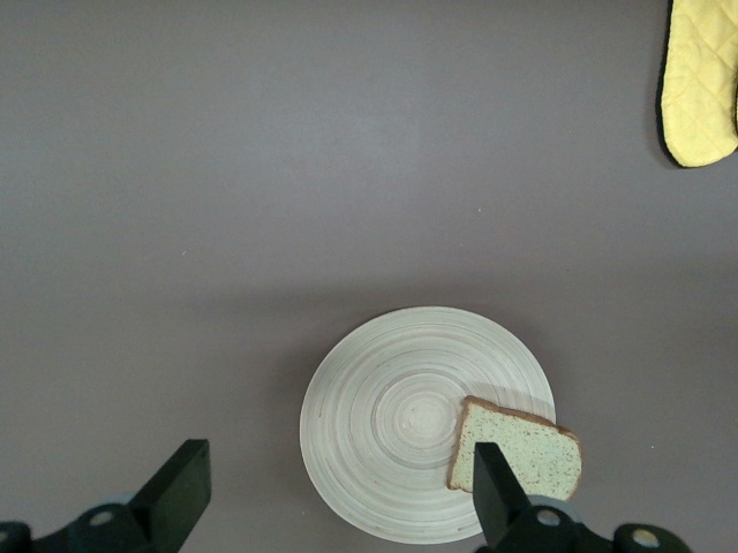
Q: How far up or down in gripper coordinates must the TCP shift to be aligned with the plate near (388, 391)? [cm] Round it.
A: You'd move 10 cm down.
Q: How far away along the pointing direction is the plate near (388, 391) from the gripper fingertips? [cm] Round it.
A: 36 cm from the fingertips.
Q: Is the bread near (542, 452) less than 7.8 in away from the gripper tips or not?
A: Nope
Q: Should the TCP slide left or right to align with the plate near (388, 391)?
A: Should be right.
